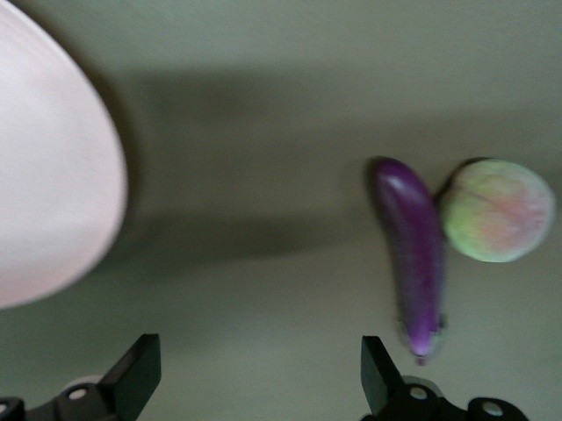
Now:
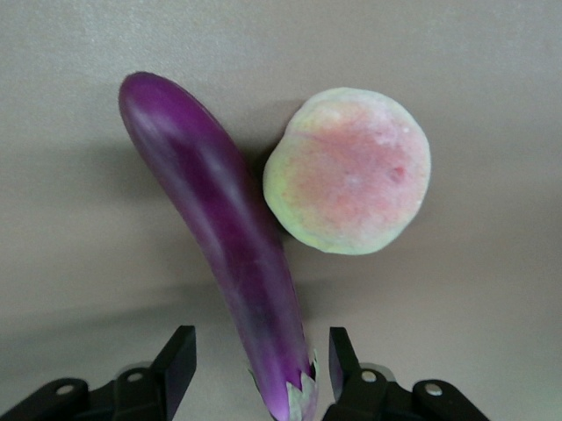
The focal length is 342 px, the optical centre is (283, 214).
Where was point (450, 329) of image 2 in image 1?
[524, 299]
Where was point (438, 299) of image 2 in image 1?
[521, 280]
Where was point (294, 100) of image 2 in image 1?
[457, 159]
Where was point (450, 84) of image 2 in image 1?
[560, 144]
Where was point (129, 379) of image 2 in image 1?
on the gripper
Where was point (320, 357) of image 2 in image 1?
[439, 316]
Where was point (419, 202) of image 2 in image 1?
[542, 235]
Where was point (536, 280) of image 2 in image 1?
out of view
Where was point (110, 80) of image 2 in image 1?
[359, 158]
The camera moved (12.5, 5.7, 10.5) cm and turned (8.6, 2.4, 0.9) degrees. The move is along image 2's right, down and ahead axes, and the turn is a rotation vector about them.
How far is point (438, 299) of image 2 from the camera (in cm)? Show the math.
Match in image 1: (521, 280)
Lens distortion: small
Corrected for the turn = (521, 280) rotated by (-8.6, -2.4, -0.9) degrees = (511, 329)
Shift in x = 511 - 438 = 73 px
Pixels from centre = 511 - 283 = 228 px
Depth = (focal length · move right - pixels from centre · move ahead) / shift = (342 · 12.5 - 228 · 10.5) / 73 = (4275 - 2394) / 73 = 1881 / 73 = 25.8 cm
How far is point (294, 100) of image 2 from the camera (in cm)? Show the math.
Match in image 1: (457, 159)
Lens distortion: small
Corrected for the turn = (457, 159) rotated by (-8.6, -2.4, -0.9) degrees = (437, 209)
Shift in x = 437 - 294 = 143 px
Pixels from centre = 437 - 283 = 154 px
Depth = (focal length · move right - pixels from centre · move ahead) / shift = (342 · 12.5 - 154 · 10.5) / 143 = (4275 - 1617) / 143 = 2658 / 143 = 18.6 cm
